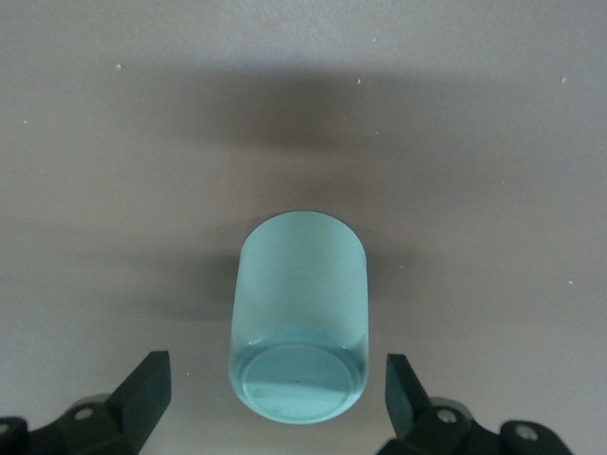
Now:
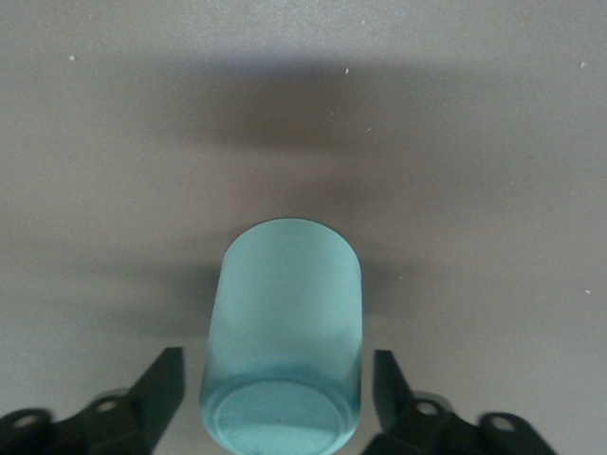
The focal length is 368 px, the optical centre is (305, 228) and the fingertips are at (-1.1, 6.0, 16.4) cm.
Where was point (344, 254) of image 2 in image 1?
[352, 244]
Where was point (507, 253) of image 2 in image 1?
[499, 246]
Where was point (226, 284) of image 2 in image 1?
[248, 268]
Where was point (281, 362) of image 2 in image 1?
[299, 330]
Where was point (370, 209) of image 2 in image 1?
[375, 203]
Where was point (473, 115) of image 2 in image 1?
[468, 122]
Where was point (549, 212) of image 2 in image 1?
[536, 209]
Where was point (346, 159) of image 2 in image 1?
[354, 159]
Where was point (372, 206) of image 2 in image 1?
[377, 200]
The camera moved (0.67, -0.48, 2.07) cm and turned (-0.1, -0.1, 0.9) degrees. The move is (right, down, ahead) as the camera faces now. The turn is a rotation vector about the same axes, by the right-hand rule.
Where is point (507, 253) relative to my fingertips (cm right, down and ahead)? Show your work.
In image 1: (499, 246)
Lens distortion: small
Without the rotation = (499, 246) rotated by (0.1, 0.1, -0.9) degrees = (500, 242)
Disparity in y = 242 - 253 = -11 px
Pixels from centre = 242 - 228 = 14 px
Depth = (focal length * move down - pixels from centre * move ahead) / disparity = (368 * (-0.48) - 14 * 2.07) / (-11) = (-176.64 - 28.98) / (-11) = -205.62 / (-11) = 18.7 cm
Right of the camera = (x - centre x) * depth / focal length = (507 - 305) * 18.7 / 368 = 10.3 cm
Down from the camera = (y - centre y) * depth / focal length = (253 - 228) * 18.7 / 368 = 1.3 cm
Offset = (right, down, depth) - fingertips = (10.3, 1.3, 18.7) - (-1.1, 6.0, 16.4) = (11.4, -4.7, 2.3) cm
If I closed now, would that point be between the fingertips? no
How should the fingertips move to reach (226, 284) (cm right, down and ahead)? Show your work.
In image 1: (248, 268)
Lens distortion: small
Without the rotation = (248, 268) rotated by (0.1, 0.1, -0.9) degrees = (249, 268)
Disparity in x = 249 - 226 = 23 px
Pixels from centre = 249 - 305 = -56 px
Depth = (focal length * move right - pixels from centre * move ahead) / disparity = (368 * 0.67 - (-56) * 2.07) / 23 = (246.56 - (-115.92)) / 23 = 362.48 / 23 = 15.8 cm
Right of the camera = (x - centre x) * depth / focal length = (226 - 305) * 15.8 / 368 = -3.4 cm
Down from the camera = (y - centre y) * depth / focal length = (284 - 228) * 15.8 / 368 = 2.4 cm
Offset = (right, down, depth) - fingertips = (-3.4, 2.4, 15.8) - (-1.1, 6.0, 16.4) = (-2.3, -3.6, -0.6) cm
If I closed now, would that point be between the fingertips? no
